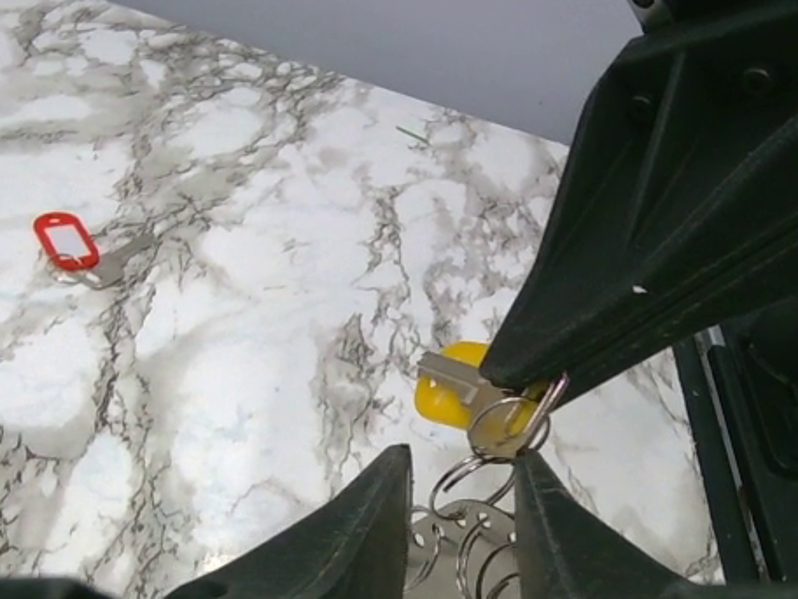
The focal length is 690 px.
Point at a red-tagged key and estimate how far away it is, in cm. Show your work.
Position in the image: (60, 232)
Opposite edges: (48, 252), (85, 230)
Apparent span = √((85 - 48)² + (252 - 230)²) = 43 px
Physical span ≈ 2.3 cm
Depth = focal length × physical span / apparent span = 690 × 2.3 / 43 = 36.9 cm
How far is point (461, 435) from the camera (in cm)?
35.6
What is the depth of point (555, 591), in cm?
7.4
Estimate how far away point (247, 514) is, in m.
0.290
